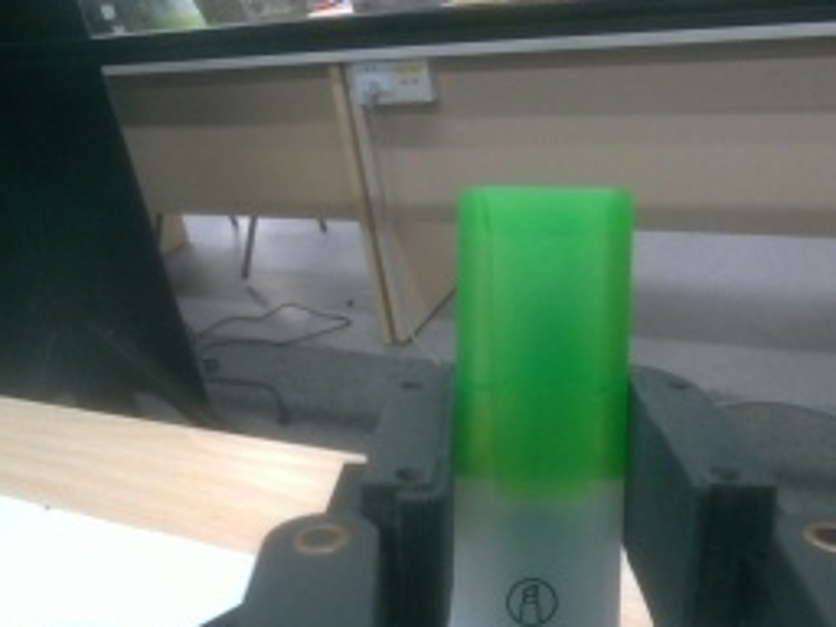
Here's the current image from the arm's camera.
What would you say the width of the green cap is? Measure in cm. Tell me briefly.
Roughly 2.2 centimeters.
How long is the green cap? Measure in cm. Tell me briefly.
It measures roughly 3.9 centimeters.
